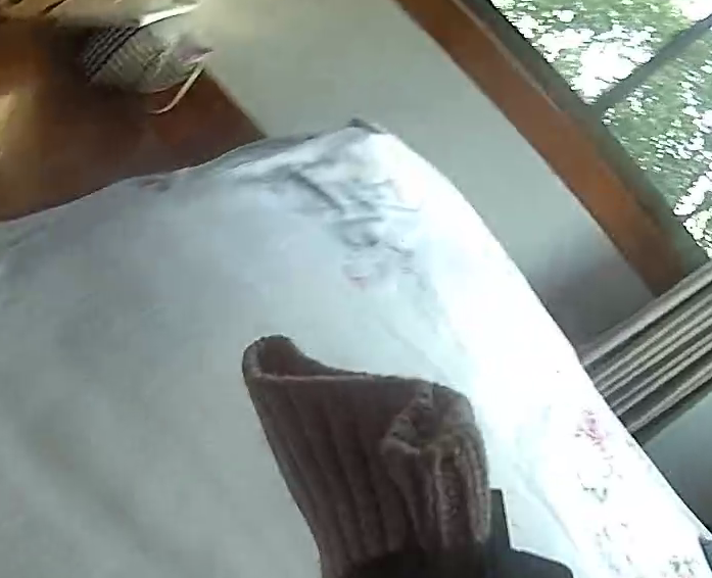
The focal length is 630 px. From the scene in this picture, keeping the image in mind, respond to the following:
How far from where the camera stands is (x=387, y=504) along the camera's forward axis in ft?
0.357

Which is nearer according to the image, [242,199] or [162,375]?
[162,375]

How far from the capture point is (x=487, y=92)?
6.138 feet

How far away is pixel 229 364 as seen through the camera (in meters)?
0.529

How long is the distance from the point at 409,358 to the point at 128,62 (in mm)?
1576

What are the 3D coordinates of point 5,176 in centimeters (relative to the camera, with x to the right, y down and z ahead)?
(-87.6, -29.6, 137.1)

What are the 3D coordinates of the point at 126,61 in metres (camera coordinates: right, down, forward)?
(-0.750, -0.731, 1.830)

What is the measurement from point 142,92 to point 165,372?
1.768m

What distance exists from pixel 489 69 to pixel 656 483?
4.295 feet

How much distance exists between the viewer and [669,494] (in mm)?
1259

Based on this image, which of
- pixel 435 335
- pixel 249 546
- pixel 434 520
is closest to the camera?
pixel 434 520

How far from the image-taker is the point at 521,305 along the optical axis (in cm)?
116.7

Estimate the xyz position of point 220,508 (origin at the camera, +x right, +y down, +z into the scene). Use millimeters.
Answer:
(-103, 156, 432)

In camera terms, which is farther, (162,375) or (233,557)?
(162,375)

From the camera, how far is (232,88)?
2.101 metres

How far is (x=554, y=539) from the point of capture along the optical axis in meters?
0.780

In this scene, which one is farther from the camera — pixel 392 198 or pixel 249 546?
pixel 392 198

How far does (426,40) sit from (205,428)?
1687mm

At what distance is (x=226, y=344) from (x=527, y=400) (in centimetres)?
61.3

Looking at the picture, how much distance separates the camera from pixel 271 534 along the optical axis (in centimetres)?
44.9

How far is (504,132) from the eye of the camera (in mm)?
1867

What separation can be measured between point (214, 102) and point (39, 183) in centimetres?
81.4

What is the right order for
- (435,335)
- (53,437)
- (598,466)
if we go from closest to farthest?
(53,437) < (435,335) < (598,466)
